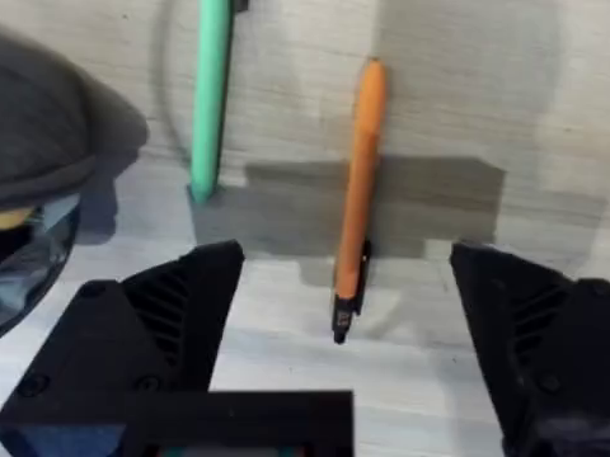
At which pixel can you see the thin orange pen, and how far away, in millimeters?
(361, 191), 199 millimeters

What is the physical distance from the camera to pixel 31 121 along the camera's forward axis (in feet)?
0.547

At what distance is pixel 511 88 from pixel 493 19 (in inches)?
1.07

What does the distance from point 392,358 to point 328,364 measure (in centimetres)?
3.7

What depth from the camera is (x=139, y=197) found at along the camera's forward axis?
225 mm

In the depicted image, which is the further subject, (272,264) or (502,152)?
(272,264)

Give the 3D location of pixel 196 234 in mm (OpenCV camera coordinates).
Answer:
(-53, 3, 232)

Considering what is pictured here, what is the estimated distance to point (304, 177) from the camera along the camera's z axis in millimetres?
209

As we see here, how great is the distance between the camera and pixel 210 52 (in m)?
0.178

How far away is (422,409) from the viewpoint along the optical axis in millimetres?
281

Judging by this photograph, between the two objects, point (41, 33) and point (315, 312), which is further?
point (315, 312)

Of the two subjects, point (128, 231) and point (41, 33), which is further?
point (128, 231)

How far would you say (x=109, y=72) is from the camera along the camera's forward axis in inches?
7.70

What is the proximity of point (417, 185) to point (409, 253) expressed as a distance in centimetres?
3.6

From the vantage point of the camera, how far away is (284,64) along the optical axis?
18.4 centimetres

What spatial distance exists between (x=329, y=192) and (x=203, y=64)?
0.075m

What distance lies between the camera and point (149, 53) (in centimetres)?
18.9

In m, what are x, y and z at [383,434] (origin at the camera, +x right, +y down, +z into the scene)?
(0.051, 0.133, 0.299)
